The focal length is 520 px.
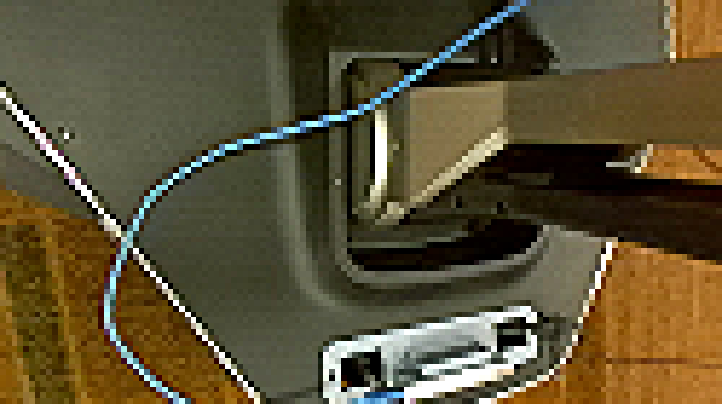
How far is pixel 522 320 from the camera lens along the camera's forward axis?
0.49 meters

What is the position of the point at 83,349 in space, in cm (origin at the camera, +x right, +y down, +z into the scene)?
(-33.7, 18.0, 64.8)

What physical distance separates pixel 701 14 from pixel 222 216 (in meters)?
1.05

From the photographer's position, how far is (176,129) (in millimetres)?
366

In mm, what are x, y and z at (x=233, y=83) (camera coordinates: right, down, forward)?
(-90, -84, 378)

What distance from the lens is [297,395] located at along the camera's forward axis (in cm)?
40.3

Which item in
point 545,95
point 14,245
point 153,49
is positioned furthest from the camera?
point 14,245

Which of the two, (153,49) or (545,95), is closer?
(545,95)

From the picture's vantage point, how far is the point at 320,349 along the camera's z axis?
0.41 meters

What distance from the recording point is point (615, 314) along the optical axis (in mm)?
1001

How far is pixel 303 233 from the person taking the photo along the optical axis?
38.8cm

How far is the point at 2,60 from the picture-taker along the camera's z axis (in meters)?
0.34

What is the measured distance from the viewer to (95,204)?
0.35m

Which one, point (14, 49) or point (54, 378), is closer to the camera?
point (14, 49)

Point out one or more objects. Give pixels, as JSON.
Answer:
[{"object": "blue cable", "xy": [153, 199]}]

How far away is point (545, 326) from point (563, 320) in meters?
0.02

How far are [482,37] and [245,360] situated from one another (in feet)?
1.16

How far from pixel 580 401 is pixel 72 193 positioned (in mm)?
965
